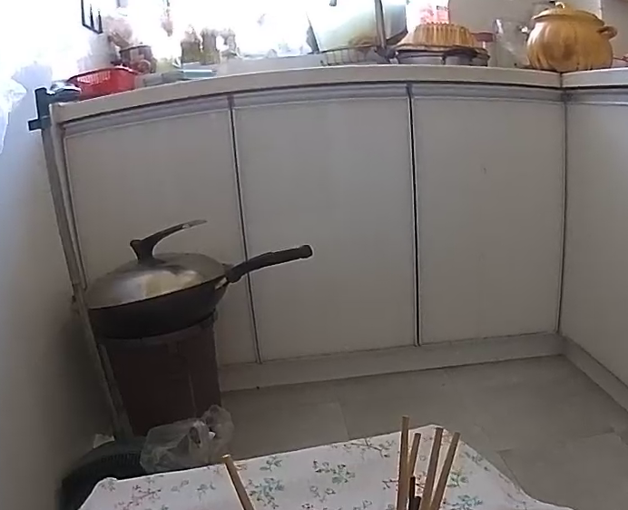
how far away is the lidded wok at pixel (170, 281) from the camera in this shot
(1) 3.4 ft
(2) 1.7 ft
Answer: 1
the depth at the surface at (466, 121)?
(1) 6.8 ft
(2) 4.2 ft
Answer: 2
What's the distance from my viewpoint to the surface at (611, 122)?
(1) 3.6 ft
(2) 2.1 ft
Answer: 1
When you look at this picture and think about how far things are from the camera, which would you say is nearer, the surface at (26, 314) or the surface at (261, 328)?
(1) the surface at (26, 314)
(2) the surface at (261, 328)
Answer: 1
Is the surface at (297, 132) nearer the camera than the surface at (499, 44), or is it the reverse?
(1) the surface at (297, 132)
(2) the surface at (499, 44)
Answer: 1
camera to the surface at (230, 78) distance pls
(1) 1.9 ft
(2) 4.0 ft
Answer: 2
